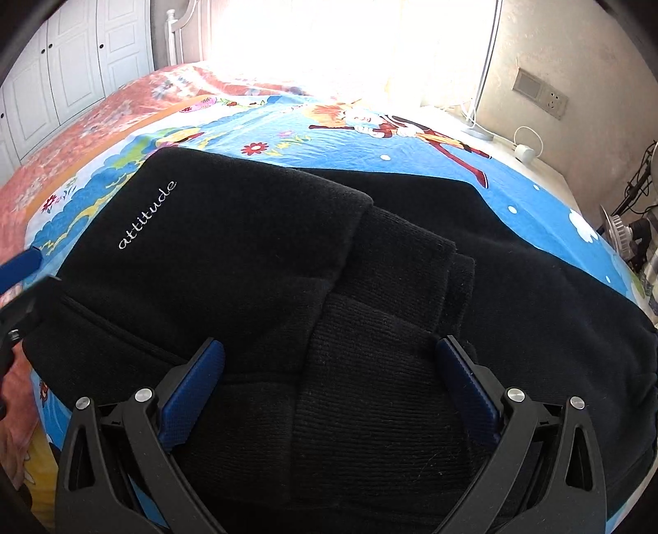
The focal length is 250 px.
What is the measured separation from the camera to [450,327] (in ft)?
0.39

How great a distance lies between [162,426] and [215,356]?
1.78 inches

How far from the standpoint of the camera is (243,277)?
0.398 feet

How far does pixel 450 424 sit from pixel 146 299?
16.1cm

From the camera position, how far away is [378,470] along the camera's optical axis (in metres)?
0.07

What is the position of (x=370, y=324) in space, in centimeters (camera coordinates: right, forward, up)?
(1.7, 10.7, -2.2)

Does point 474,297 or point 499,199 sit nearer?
point 474,297

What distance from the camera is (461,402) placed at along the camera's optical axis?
7.7 cm

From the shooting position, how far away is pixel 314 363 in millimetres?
95

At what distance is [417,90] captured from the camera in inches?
23.88

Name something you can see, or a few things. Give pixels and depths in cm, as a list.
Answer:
- ribbed cuffs [370, 390]: 9.1 cm
- pants [246, 246]: 13.1 cm

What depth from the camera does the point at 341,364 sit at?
9.5 centimetres

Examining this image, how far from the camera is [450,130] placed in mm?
486

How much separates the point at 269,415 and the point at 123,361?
0.08 m

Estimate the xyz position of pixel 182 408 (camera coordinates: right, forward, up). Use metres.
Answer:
(-0.048, 0.064, -0.044)

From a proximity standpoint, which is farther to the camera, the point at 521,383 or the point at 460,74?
the point at 460,74

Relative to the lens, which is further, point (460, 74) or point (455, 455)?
point (460, 74)

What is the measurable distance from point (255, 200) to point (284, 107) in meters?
0.39
